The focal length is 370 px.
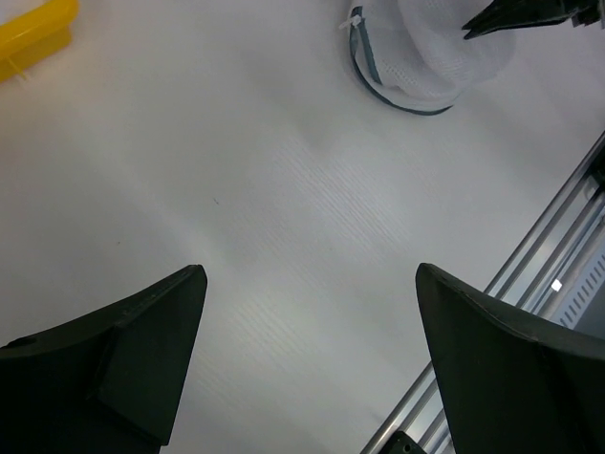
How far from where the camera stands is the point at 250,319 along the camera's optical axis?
0.34 m

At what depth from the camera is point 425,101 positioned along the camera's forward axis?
0.37m

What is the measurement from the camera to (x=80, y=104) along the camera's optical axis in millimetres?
304

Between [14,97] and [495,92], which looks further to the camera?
[495,92]

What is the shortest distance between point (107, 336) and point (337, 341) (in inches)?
12.05

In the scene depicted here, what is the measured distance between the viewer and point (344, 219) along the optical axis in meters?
0.37

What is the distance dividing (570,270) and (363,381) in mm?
311

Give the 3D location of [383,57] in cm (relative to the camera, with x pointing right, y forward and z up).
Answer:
(7.6, 34.8, 15.9)

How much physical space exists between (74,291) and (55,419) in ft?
0.88

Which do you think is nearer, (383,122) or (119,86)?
(119,86)

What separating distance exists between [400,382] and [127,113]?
365mm

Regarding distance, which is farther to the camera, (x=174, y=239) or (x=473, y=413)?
(x=174, y=239)

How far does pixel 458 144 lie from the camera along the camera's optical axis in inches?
16.51

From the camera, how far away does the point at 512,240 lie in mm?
440

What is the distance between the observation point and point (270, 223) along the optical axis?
0.35 m

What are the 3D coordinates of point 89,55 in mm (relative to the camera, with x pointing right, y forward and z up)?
(-176, 307, 141)

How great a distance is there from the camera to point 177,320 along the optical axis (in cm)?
12.0

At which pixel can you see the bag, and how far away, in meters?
[417,59], 0.343 meters
